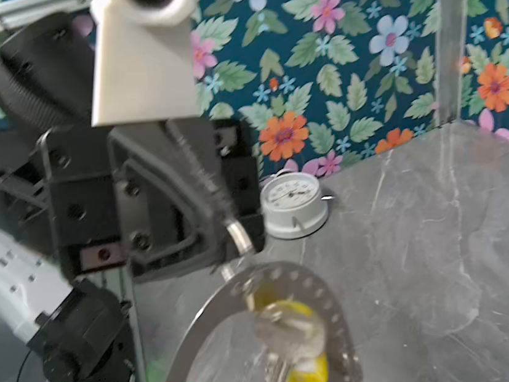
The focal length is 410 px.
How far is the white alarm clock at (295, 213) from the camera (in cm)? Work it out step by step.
True size ≈ 11.5 cm
Opposite edges: (295, 172), (295, 238)
Size in pixels = 238 − 172 = 66 px
Depth = focal length × true size / size in pixels = 410 × 11.5 / 66 = 71.4 cm
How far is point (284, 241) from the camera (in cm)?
67.7
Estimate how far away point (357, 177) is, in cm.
78.0
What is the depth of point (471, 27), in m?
0.81
